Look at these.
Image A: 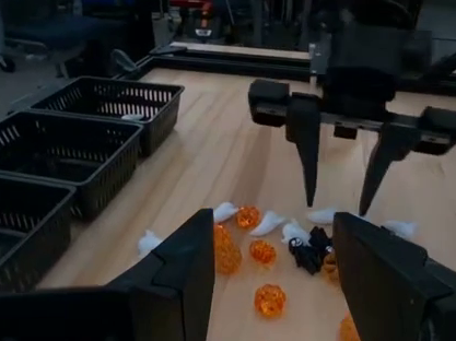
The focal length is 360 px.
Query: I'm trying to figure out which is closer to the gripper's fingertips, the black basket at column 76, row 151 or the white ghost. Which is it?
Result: white ghost
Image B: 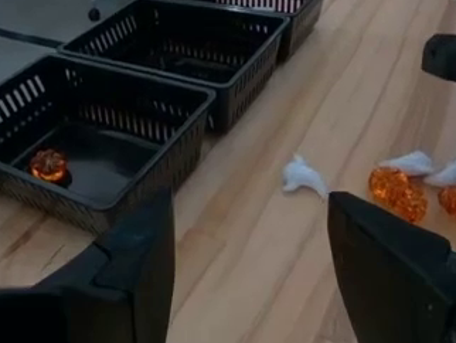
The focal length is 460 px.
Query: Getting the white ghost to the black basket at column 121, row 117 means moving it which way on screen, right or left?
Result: left
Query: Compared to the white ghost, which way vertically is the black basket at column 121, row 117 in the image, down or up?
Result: up
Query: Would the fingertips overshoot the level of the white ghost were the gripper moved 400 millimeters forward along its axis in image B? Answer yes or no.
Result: yes
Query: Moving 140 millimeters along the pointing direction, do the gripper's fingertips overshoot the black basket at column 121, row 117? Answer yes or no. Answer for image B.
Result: no
